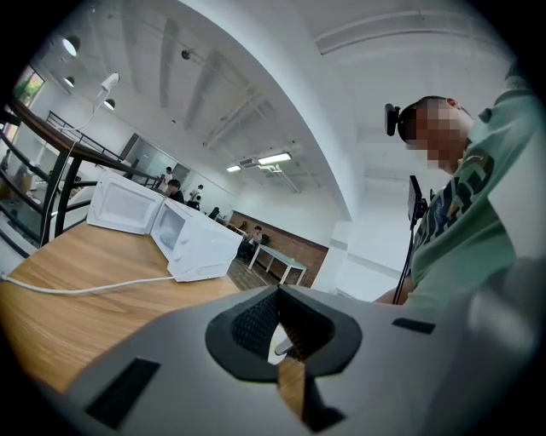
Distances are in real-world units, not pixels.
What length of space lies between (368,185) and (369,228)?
41.23 inches

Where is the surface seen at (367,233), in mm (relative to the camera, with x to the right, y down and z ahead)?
(1927, 267, 2373)

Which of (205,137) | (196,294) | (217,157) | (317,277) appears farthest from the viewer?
(217,157)

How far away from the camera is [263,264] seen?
13.144 feet

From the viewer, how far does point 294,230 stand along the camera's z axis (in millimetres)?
3728

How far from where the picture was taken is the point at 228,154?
508.2 cm

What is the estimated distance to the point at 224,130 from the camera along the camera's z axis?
346.1 cm

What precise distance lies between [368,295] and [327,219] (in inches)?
78.50

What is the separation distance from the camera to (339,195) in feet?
6.293

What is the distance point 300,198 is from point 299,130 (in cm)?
296.7

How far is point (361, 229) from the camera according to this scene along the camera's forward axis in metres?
2.482

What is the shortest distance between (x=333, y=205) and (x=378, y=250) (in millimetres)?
1600

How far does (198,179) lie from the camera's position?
5320mm

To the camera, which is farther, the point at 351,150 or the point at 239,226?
the point at 239,226

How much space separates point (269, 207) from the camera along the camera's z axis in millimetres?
4778

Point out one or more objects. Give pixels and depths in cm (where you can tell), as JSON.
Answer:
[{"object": "white microwave", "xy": [205, 247], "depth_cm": 45.7}, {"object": "white cable", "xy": [102, 288]}]

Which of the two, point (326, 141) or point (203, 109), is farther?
point (203, 109)

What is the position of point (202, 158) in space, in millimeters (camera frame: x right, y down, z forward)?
(-3361, -2887, 5159)
